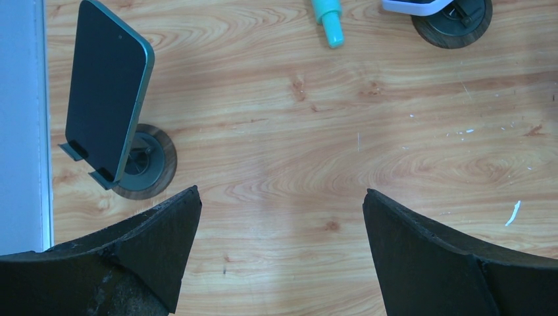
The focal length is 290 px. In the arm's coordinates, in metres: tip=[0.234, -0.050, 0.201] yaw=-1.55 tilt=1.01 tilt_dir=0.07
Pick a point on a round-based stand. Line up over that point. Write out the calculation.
Round-based stand: at (148, 168)
Where the gripper would land: (292, 194)
Gap right in the image ≈ -0.172 m
Gap up in the image ≈ 0.028 m
Image right, in the arm's axes = (cos(yaw), sin(yaw)) = (cos(-1.55), sin(-1.55)) = (0.021, -1.000)
Image up, in the arm's axes = (-sin(yaw), cos(yaw)) = (1.000, 0.021)
Move = gap right × image right + gap up × image up = -0.172 × (0.021, -1.000) + 0.028 × (1.000, 0.021) = (0.024, 0.173) m
New position = tip + move = (0.234, -0.050) + (0.024, 0.173) = (0.258, 0.123) m
Distance to move = √(0.024² + 0.173²) = 0.175 m
Already lined up (within 0.02 m)? 0.175 ≥ 0.02, so no
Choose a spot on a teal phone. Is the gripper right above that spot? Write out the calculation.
Teal phone: at (108, 92)
Where the gripper would land: (292, 194)
Gap right in the image ≈ -0.143 m
Gap up in the image ≈ 0.078 m
Image right, in the arm's axes = (cos(yaw), sin(yaw)) = (cos(-1.55), sin(-1.55)) = (0.021, -1.000)
Image up, in the arm's axes = (-sin(yaw), cos(yaw)) = (1.000, 0.021)
Move = gap right × image right + gap up × image up = -0.143 × (0.021, -1.000) + 0.078 × (1.000, 0.021) = (0.075, 0.145) m
New position = tip + move = (0.234, -0.050) + (0.075, 0.145) = (0.309, 0.095) m
Distance to move = √(0.075² + 0.145²) = 0.163 m
Lined up (within 0.02 m)? 0.163 ≥ 0.02, so no
